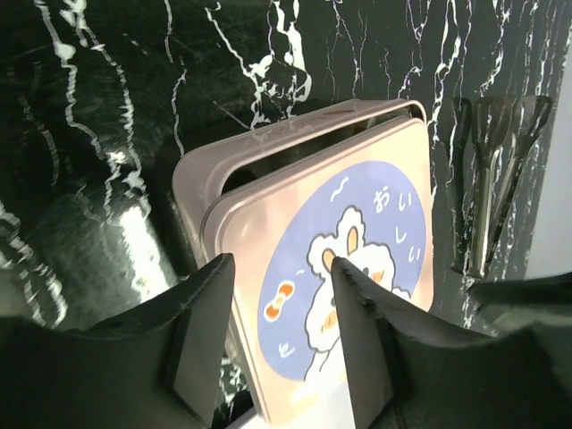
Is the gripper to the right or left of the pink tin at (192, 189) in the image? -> right
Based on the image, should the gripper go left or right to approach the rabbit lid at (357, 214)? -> right
